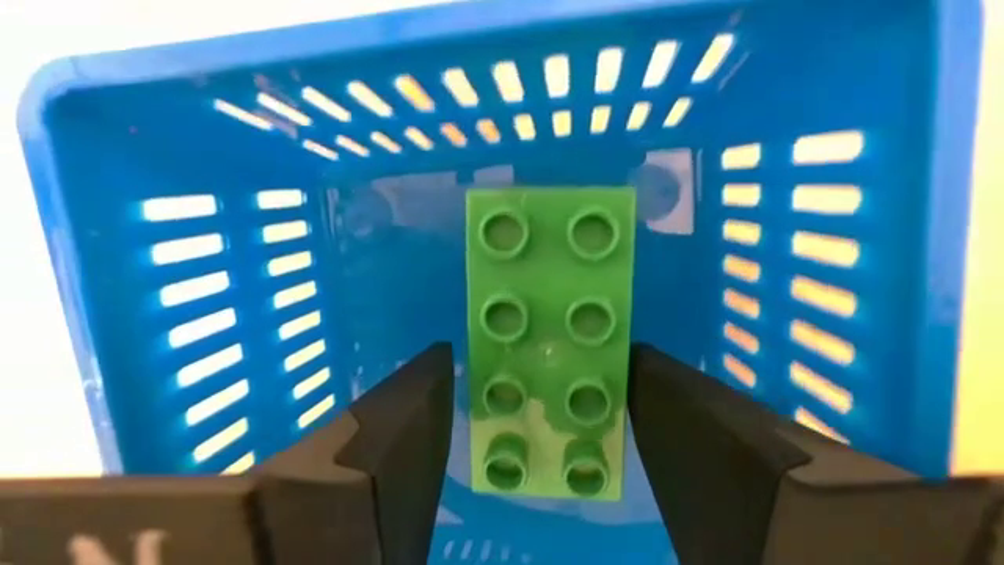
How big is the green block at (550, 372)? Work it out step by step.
Physical span ≈ 6.5 cm
Endpoints: (550, 187), (550, 498)
Span in pixels = 498 - 187 = 311 px
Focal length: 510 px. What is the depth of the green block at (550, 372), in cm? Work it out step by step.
Distance from the camera = focal length × physical span / span in pixels = 510 × 6.5 / 311 = 10.7 cm
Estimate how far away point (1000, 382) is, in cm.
14.3
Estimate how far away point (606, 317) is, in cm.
9.9
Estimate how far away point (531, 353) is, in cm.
10.3
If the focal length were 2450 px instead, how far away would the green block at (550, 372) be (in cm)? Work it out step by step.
Distance from the camera = focal length × physical span / span in pixels = 2450 × 6.5 / 311 = 51.2 cm
